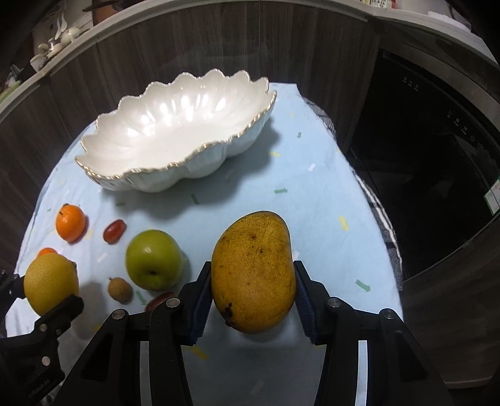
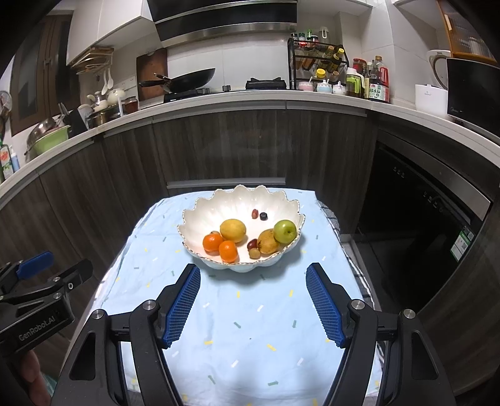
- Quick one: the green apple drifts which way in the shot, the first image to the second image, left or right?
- Right
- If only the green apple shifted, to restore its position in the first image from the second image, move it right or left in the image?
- Left
